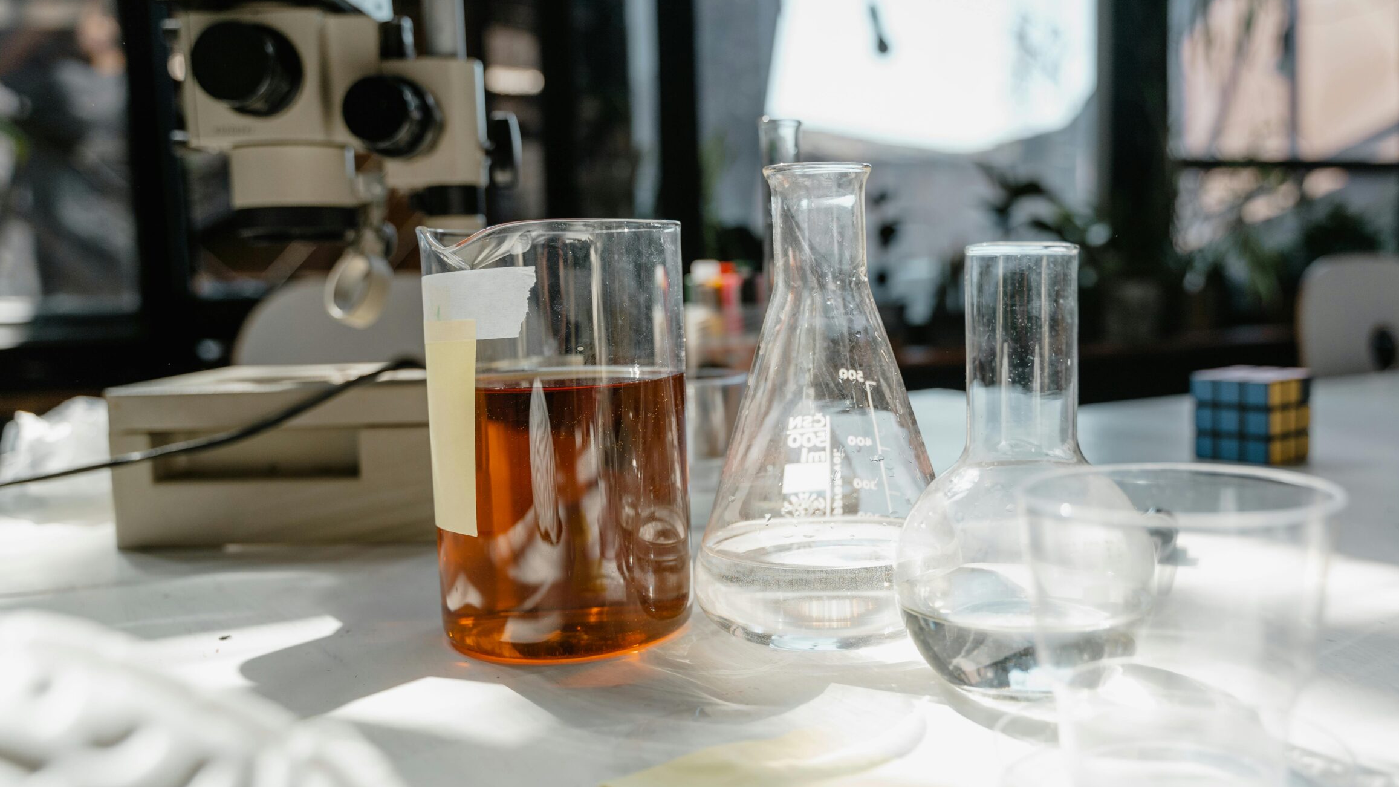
Query: Measure point <840, 568> to the erlenmeyer flask located at <816, 437>, straight line. Report lengths in cm. Reply in plain English.
Result: Just about 4.9 centimeters.
Query: distance from camera to the erlenmeyer flask located at <816, 437> in cm? Reply in plain English.
Result: 52.1 centimeters from the camera.
Query: Of the rubik's cube and the round bottom flask located at <986, 481>, which lies nearer to the camera? Reply in plain English.
Result: The round bottom flask is in front.
Query: If you stretched a string from the rubik's cube located at <1252, 414> straight to the beaker with orange liquid located at <557, 437>, how long would it be in cm? Reply in plain English.
Result: Around 50.2 centimeters, point to point.
Query: Say how far the orange liquid located at <573, 521> is from the round bottom flask located at <986, 481>. Report lengths in cm. Reply in plain English.
Result: roughly 13.7 centimeters
Query: I want to know how far point <1194, 553> is from point <980, 571>. Report lengths in cm. Reply in plain English.
Result: Roughly 11.2 centimeters in a straight line.
